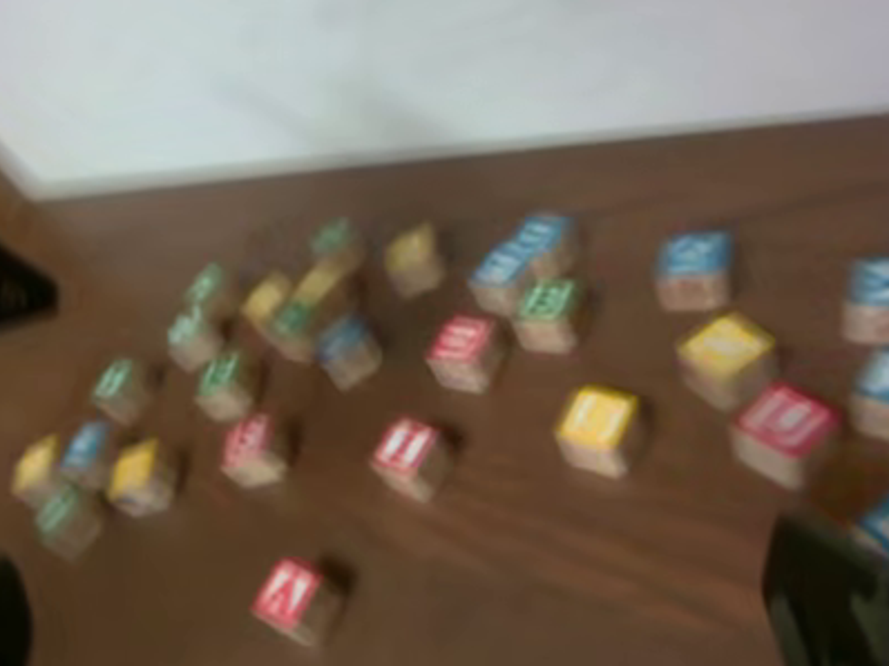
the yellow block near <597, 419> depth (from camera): 14.5 inches
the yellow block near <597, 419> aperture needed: 1.2 inches
